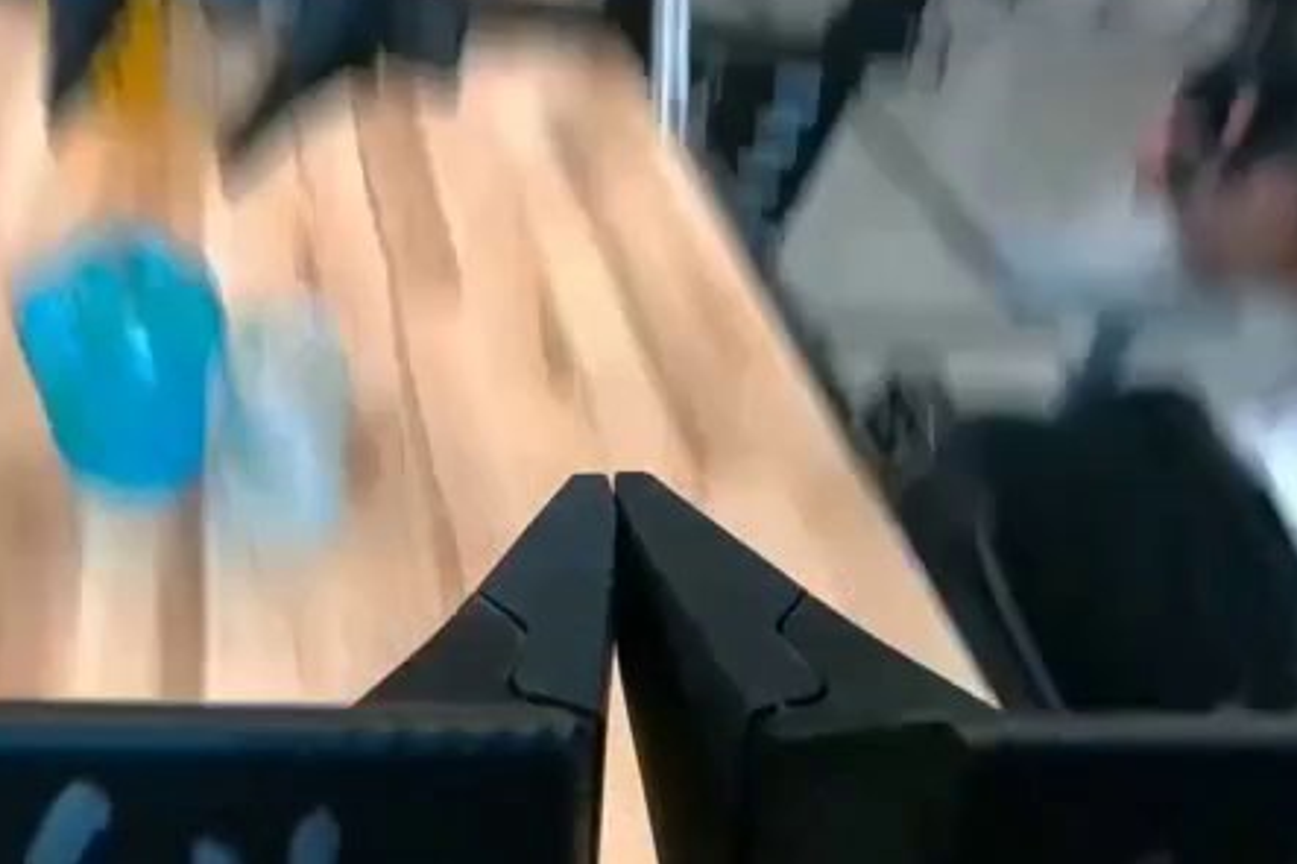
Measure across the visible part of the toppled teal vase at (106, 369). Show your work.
Actual span ≈ 6.2 cm
Endpoints: (40, 386), (222, 341)
Span in the image = √((222 − 40)² + (386 − 341)²) = 187 px
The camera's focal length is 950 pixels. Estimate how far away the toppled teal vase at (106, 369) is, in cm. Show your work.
Distance from the camera = focal length × actual span / span in the image = 950 × 6.2 / 187 = 31.5 cm
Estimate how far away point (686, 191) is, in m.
0.643
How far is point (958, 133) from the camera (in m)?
2.795
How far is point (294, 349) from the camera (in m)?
0.354
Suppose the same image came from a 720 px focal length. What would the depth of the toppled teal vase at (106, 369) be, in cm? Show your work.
Distance from the camera = focal length × actual span / span in the image = 720 × 6.2 / 187 = 23.9 cm
